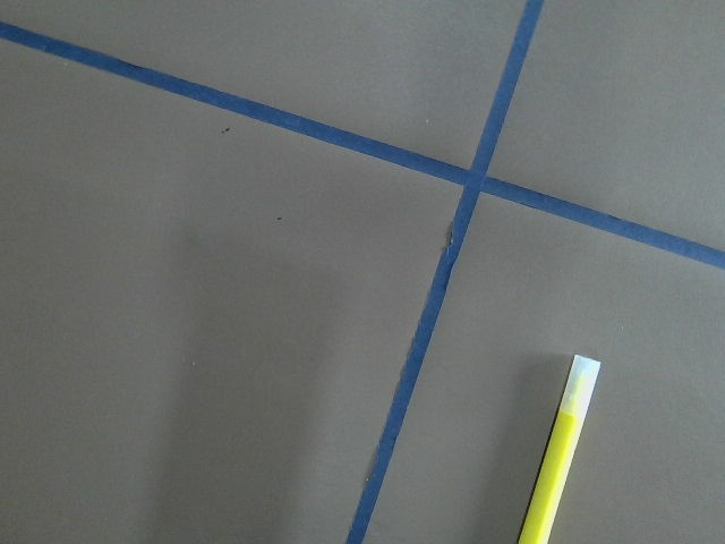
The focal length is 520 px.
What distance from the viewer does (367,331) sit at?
33.2cm

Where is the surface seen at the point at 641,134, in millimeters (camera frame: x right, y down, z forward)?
(172, -84, 324)

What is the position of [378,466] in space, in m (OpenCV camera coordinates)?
(0.010, 0.125, 0.333)

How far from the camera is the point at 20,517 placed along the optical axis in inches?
13.42

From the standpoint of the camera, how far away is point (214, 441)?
33.6 cm

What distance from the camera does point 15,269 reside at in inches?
13.33

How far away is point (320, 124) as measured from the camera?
330mm

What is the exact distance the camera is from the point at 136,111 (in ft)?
1.098

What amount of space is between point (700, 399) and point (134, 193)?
14.96 inches

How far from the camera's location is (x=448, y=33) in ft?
1.073

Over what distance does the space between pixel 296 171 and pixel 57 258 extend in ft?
0.540

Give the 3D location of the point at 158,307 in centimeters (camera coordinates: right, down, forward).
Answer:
(-13.2, 2.4, 33.6)

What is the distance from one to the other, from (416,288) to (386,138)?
9.6cm

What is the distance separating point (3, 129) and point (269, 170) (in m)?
0.175

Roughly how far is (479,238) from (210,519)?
0.817 ft

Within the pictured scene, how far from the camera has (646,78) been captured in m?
0.323

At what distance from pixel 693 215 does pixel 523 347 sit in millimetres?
132

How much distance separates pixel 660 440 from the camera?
12.86 inches
